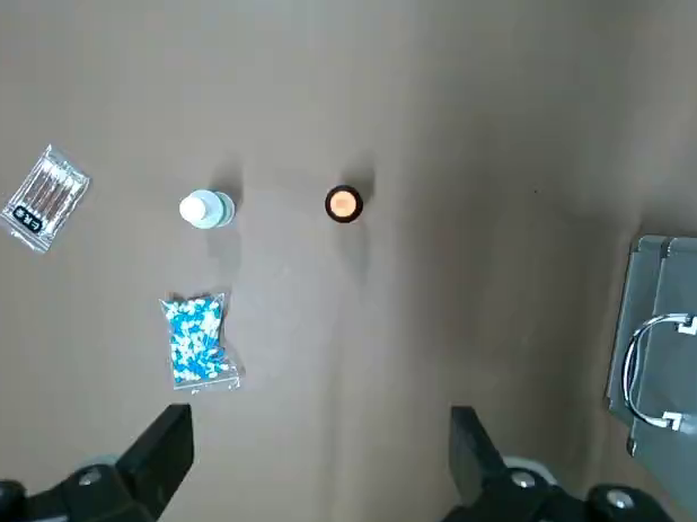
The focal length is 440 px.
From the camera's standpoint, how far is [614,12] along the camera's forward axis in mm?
561

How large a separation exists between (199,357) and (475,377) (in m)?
0.387

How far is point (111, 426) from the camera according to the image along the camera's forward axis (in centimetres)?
62.5

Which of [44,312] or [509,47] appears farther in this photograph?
[44,312]

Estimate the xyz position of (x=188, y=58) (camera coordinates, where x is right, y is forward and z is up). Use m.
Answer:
(-0.208, 0.574, 0.265)

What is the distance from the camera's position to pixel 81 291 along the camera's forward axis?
1.991ft

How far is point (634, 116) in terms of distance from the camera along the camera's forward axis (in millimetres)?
573

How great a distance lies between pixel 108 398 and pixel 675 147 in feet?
2.794

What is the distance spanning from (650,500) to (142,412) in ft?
2.182

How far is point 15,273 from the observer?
606 mm

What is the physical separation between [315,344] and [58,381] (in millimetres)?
377

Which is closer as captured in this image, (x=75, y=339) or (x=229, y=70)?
(x=229, y=70)

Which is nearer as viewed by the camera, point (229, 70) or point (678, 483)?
point (678, 483)

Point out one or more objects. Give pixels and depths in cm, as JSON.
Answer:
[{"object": "lid", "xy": [661, 366], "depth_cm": 45.0}]

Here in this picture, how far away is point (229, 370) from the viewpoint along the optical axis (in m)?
0.613

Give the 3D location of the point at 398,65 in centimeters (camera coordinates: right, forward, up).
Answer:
(6.5, 57.1, 25.3)

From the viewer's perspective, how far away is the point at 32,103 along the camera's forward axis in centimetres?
58.2

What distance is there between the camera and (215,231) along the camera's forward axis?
1.957 feet
